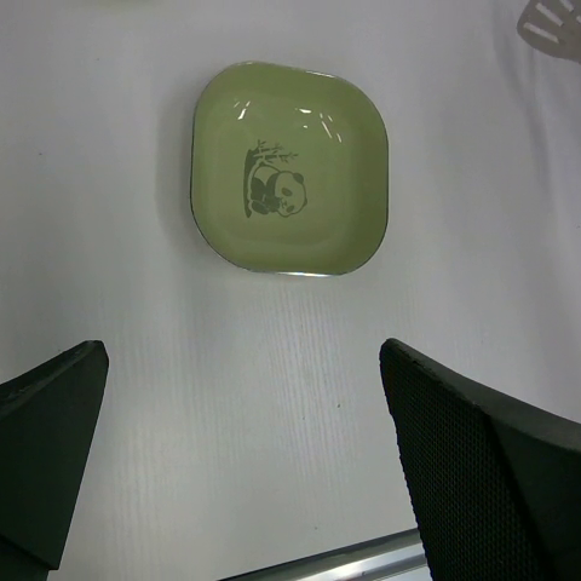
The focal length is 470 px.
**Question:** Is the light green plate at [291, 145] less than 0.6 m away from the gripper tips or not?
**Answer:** Yes

